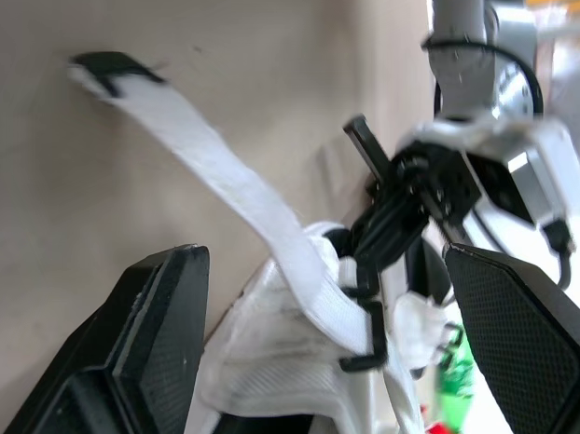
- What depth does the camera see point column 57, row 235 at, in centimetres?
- 9.6 centimetres.
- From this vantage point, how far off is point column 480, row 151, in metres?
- 0.184 metres.
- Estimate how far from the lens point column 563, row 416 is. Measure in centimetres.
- 5.9 centimetres.
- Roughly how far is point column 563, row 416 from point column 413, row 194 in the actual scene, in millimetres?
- 177 millimetres.
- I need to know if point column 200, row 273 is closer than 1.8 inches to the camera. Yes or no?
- No.
